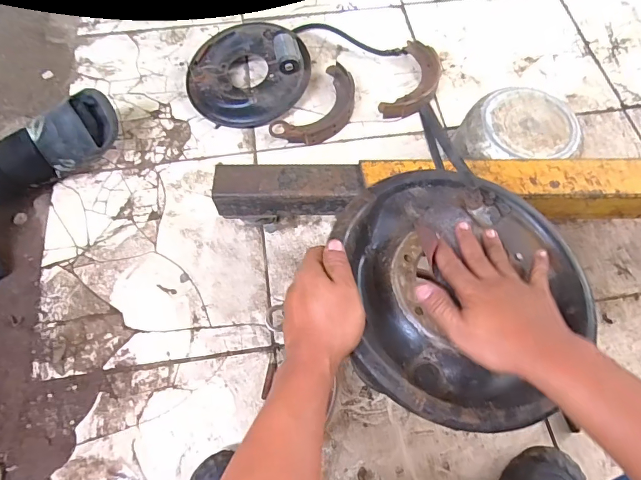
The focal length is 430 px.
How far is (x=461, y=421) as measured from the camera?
13.95 inches

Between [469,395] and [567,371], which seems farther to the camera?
[469,395]

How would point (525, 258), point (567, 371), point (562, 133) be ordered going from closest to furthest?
point (567, 371) < point (525, 258) < point (562, 133)

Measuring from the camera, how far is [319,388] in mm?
313

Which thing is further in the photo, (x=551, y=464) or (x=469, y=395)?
(x=551, y=464)

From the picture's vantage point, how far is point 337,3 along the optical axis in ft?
3.480

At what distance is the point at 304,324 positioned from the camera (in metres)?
0.354

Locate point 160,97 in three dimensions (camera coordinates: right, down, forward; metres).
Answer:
(-0.346, -0.309, 0.923)

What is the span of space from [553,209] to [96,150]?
804 mm

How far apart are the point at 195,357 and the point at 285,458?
0.478 metres

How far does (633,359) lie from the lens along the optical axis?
0.696 meters

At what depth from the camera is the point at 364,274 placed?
43.7 centimetres

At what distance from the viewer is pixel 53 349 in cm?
70.8

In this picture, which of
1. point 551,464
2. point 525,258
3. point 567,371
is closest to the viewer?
point 567,371

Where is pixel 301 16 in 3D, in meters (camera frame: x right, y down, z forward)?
(-0.047, -0.542, 1.034)

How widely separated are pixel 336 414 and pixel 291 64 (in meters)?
0.670

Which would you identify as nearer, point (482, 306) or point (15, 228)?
point (482, 306)

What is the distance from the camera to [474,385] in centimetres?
38.8

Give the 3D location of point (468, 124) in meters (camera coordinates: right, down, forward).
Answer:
(0.269, -0.209, 0.770)

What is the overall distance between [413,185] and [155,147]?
611mm

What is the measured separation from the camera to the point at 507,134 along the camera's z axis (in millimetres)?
735

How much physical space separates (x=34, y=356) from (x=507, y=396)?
716 millimetres

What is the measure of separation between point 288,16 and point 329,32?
121 mm
